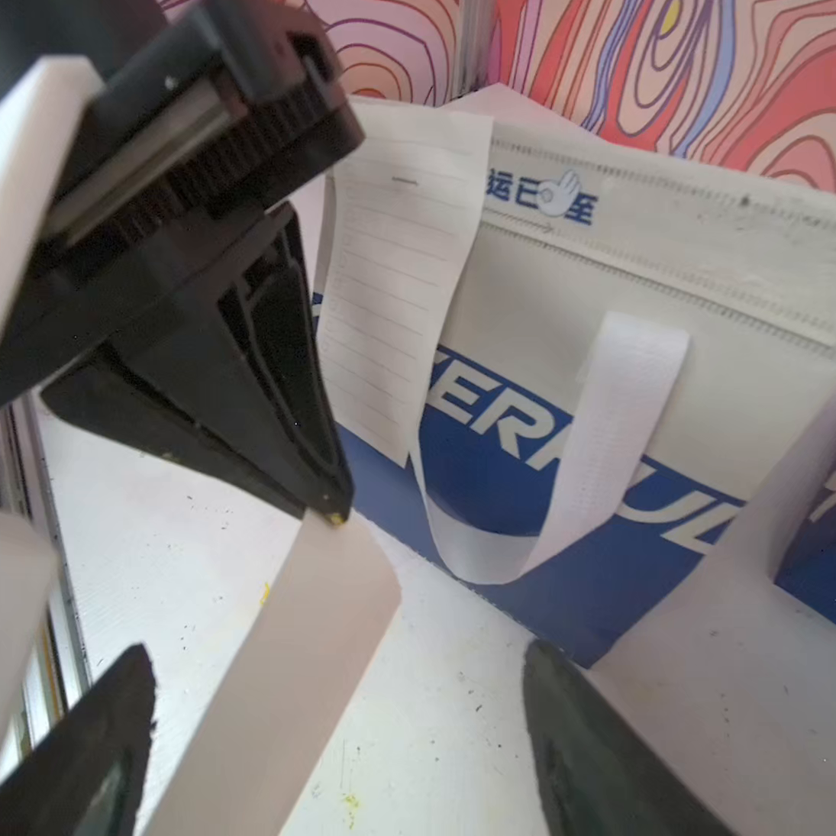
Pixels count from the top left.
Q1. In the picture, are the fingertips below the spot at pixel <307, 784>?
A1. No.

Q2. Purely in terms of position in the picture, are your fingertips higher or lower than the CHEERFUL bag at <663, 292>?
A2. The fingertips are lower in the picture.

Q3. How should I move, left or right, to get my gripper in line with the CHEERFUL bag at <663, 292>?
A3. My answer: right.

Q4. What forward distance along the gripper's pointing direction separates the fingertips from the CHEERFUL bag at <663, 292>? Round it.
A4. Approx. 4 inches.

